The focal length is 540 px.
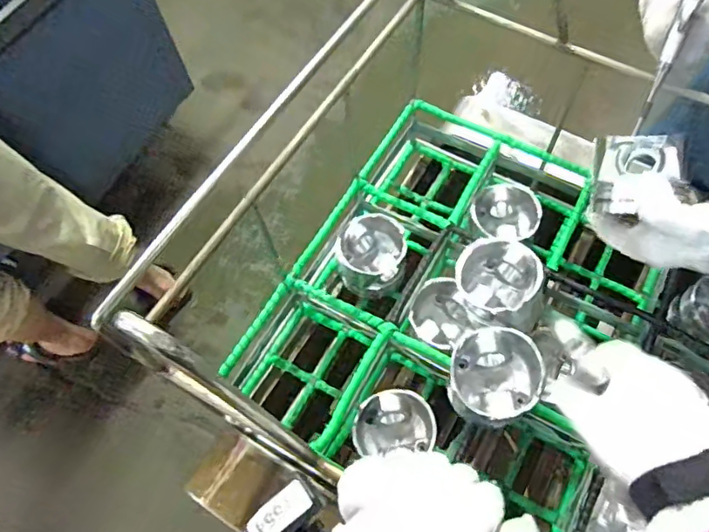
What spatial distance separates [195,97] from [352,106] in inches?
25.78

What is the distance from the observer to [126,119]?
1429 mm

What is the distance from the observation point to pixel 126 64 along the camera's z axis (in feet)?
4.448

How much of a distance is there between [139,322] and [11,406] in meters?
1.425

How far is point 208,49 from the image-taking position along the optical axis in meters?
2.615

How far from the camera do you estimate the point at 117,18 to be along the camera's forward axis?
127.4cm

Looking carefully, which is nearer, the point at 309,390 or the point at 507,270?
the point at 507,270

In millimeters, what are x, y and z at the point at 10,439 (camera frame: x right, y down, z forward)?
(-843, 427, 1394)

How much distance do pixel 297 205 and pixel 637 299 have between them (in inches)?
43.45

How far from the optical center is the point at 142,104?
1.447 meters

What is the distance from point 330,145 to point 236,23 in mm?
1288

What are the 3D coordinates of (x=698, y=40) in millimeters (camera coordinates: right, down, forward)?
(346, -227, 523)

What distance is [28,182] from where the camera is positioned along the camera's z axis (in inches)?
38.55

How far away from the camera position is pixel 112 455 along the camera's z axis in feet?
4.490

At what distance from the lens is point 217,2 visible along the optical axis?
249.9cm

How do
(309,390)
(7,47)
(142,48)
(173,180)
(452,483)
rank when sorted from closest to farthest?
(452,483) → (309,390) → (7,47) → (142,48) → (173,180)

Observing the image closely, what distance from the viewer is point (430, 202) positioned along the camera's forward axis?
793 mm

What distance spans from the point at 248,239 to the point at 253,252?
4.0cm

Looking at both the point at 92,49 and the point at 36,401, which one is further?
the point at 36,401

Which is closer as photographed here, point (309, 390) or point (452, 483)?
point (452, 483)

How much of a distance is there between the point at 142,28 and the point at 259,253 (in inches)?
24.97

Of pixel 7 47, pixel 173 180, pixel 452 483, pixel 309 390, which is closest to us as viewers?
pixel 452 483

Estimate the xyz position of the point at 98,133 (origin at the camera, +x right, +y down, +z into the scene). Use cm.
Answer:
(-62.7, -32.7, 137.5)
